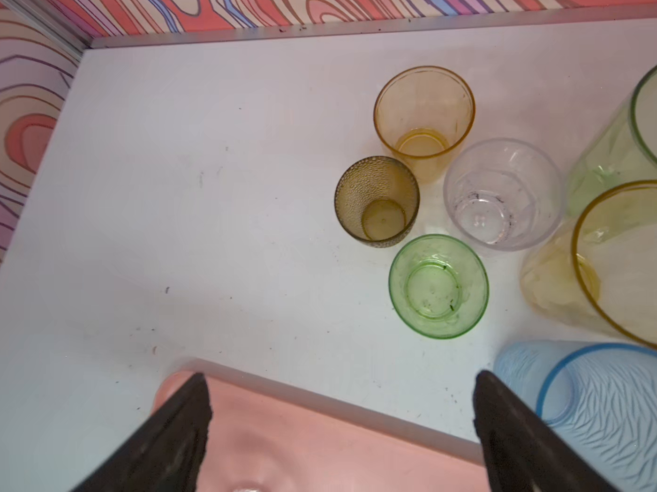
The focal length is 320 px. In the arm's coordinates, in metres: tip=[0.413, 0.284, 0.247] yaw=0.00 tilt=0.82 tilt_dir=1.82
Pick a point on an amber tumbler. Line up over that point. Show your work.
Amber tumbler: pixel (377, 192)
Going straight down, the gripper lands at: (393, 343)
Gap right in the picture ≈ -0.008 m
Gap up in the picture ≈ 0.140 m
Picture right, in the arm's axes = (cos(yaw), sin(yaw)) = (cos(0.00), sin(0.00)) = (1.000, 0.000)
Picture up, in the arm's axes = (-sin(yaw), cos(yaw)) = (0.000, 1.000)
Move = gap right × picture right + gap up × picture up = -0.008 × (1.000, 0.000) + 0.140 × (0.000, 1.000) = (-0.008, 0.140) m
Goal = tip + move = (0.413, 0.284) + (-0.008, 0.140) = (0.405, 0.424) m
Distance to move = √((-0.008)² + 0.140²) = 0.140 m
Lined up before the move (within 0.02 m)? 0.140 ≥ 0.02, so no
